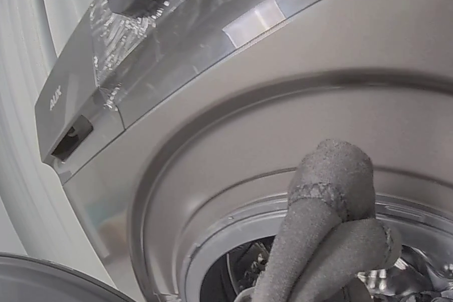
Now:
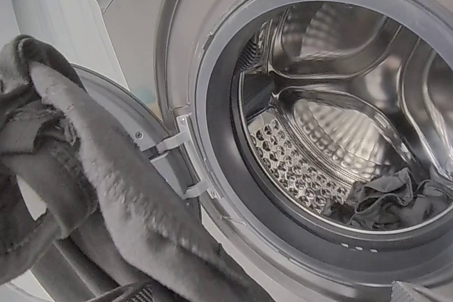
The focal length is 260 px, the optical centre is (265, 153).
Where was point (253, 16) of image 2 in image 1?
[247, 239]
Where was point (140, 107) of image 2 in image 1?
[120, 299]
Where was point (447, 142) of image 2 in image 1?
hidden
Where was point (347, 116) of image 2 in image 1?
hidden
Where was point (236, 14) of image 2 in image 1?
[224, 232]
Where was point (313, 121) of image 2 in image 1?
hidden
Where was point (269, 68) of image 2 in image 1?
hidden
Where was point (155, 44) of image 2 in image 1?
[129, 237]
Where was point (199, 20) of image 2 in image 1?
[177, 223]
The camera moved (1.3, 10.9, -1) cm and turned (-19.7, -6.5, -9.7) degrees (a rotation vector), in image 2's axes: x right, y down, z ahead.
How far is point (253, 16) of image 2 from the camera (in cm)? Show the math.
In image 1: (247, 239)
Lens distortion: too large to triangulate
Depth by eye ≈ 20.1 cm
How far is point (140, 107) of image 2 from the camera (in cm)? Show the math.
In image 1: (120, 299)
Lens distortion: too large to triangulate
Depth by eye ≈ 32.0 cm
